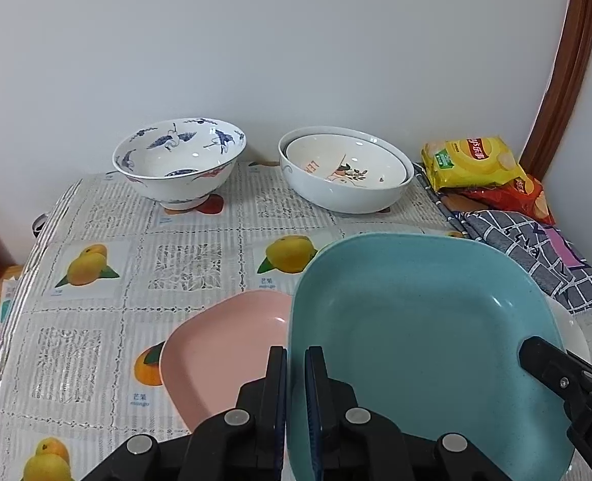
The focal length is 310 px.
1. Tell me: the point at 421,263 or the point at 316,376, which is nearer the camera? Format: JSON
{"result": "point at 316,376"}
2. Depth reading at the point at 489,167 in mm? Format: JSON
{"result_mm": 450}
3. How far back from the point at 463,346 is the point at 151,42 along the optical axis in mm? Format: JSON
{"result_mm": 220}
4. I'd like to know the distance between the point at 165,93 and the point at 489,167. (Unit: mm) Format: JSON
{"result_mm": 537}
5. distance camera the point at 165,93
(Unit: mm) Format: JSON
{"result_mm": 423}
